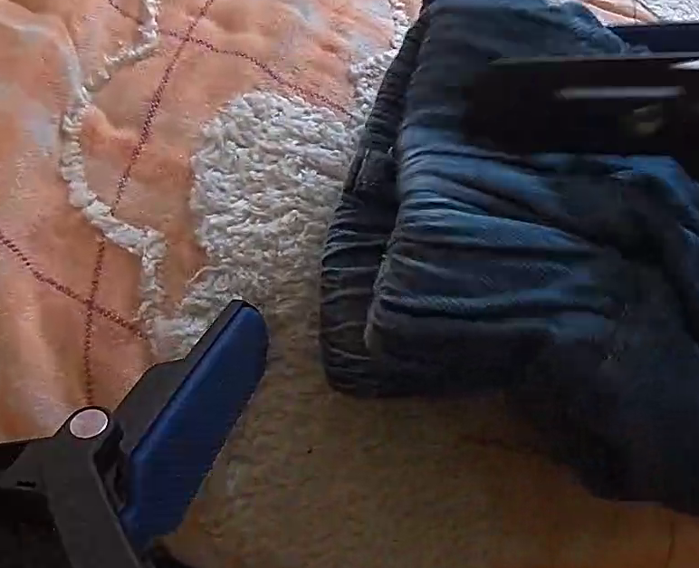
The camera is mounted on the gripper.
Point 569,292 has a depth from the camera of 102 millimetres.
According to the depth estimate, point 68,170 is 120 millimetres from the camera.
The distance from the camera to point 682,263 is 108 millimetres.
